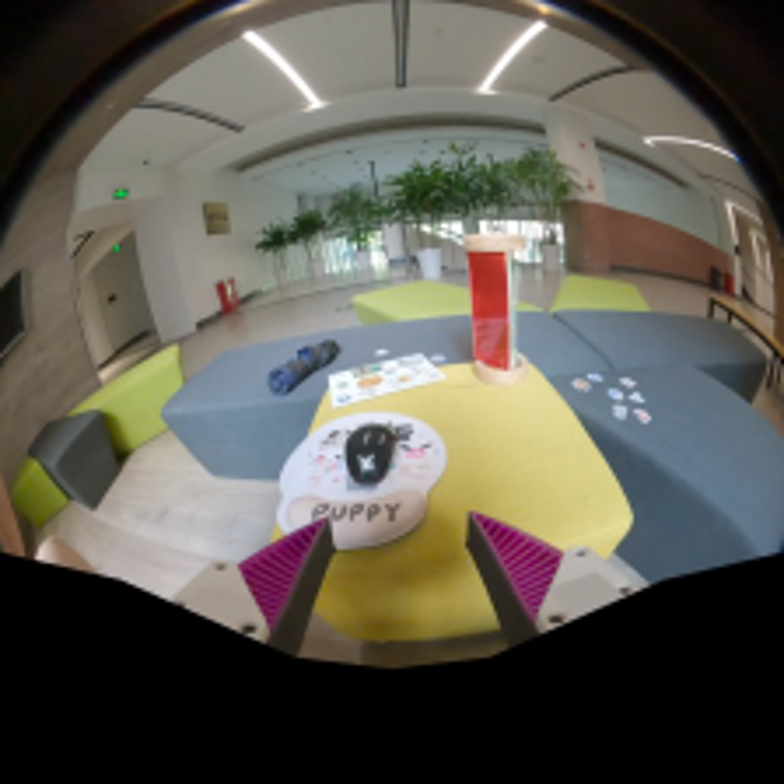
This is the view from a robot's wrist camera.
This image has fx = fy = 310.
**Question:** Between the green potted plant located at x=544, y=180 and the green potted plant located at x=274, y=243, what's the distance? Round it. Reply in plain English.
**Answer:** As the crow flies, the green potted plant located at x=544, y=180 to the green potted plant located at x=274, y=243 is 523cm.

